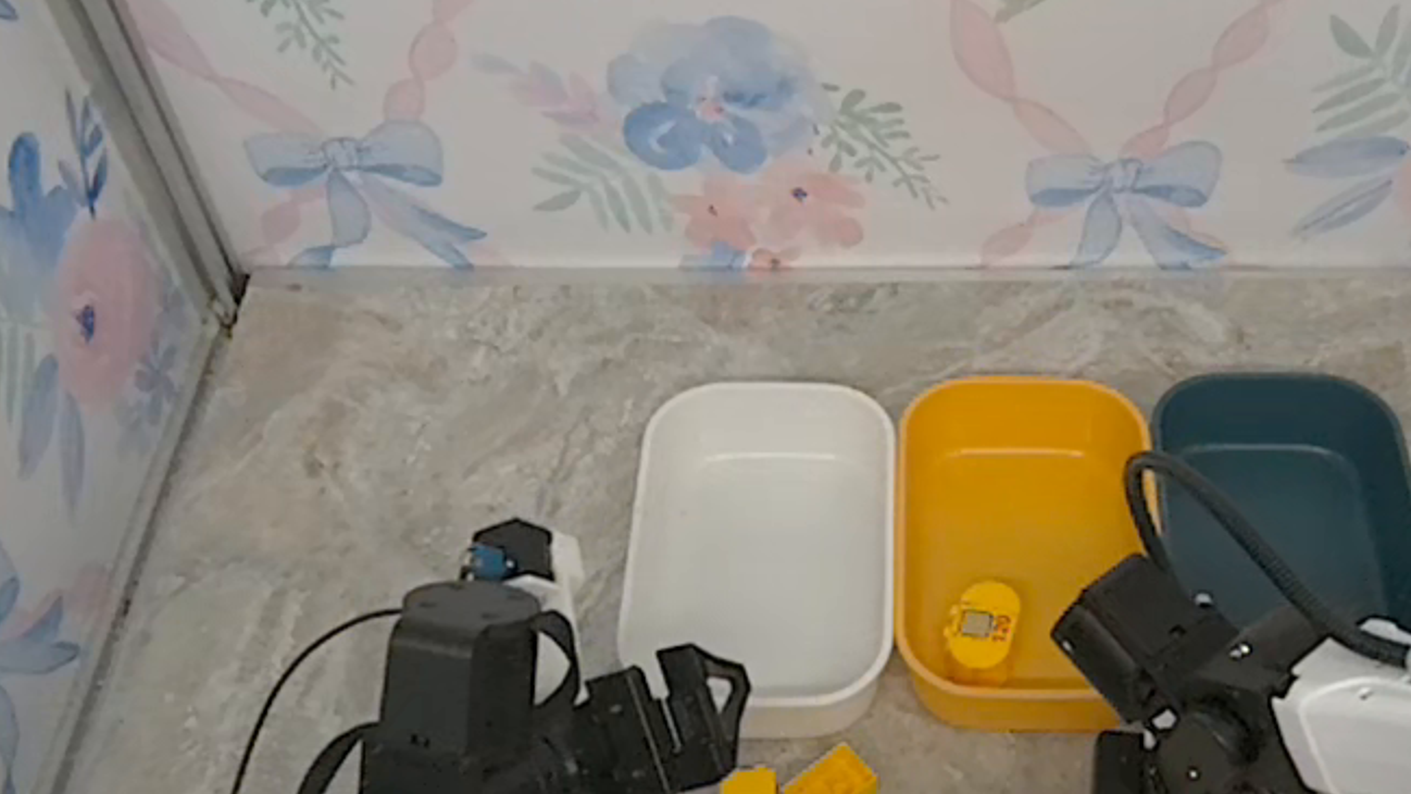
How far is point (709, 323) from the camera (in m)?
1.206
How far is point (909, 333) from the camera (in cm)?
120.1
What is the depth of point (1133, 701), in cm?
77.9
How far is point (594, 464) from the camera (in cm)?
112.1
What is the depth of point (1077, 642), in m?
0.794
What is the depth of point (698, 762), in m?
0.769
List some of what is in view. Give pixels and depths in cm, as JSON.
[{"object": "yellow brick studs up", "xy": [840, 786], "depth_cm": 95.6}]
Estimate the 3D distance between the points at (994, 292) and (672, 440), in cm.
29.7
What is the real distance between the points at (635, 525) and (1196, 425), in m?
0.367
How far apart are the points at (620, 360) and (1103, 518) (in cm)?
37.2
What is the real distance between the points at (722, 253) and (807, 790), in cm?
47.2
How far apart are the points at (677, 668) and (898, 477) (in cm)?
29.4
